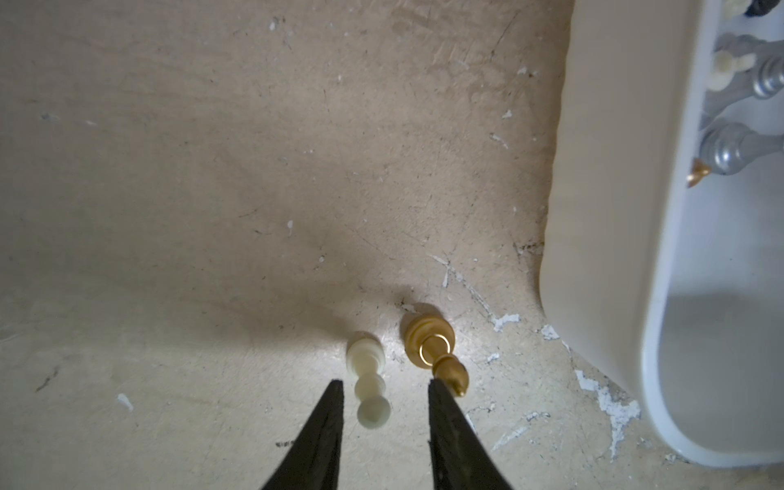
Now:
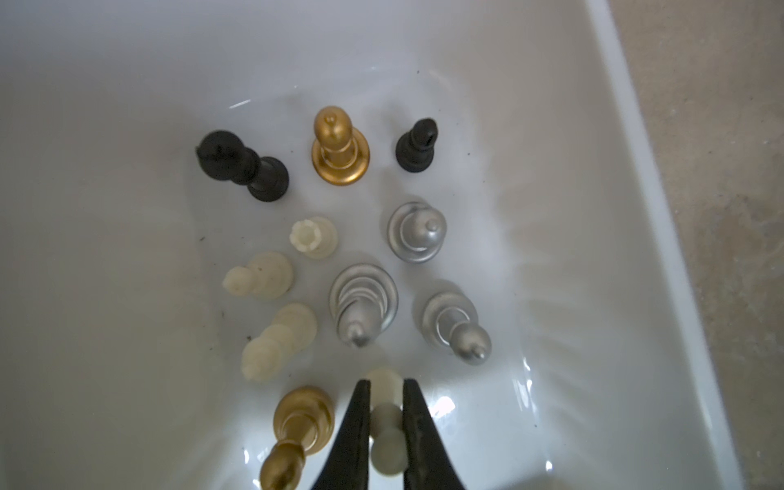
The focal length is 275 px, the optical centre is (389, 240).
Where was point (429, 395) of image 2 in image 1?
[682, 206]
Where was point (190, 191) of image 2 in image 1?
out of view
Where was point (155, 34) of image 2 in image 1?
out of view
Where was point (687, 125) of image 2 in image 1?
out of view
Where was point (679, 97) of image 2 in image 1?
out of view
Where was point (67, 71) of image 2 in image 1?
out of view
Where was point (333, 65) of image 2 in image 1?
out of view
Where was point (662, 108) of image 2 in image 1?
out of view
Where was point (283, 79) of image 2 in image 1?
out of view
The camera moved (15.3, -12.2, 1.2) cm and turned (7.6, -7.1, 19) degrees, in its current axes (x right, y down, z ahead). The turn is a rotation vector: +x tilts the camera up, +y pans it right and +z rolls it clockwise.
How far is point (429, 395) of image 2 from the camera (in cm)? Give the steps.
Same point in image 1: (682, 206)
Lens distortion: small, but non-square pixels can throw off triangulation
Depth ~ 12.7 cm
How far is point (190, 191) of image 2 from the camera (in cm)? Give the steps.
Same point in image 1: out of view, so can't triangulate
Depth ~ 12.2 cm
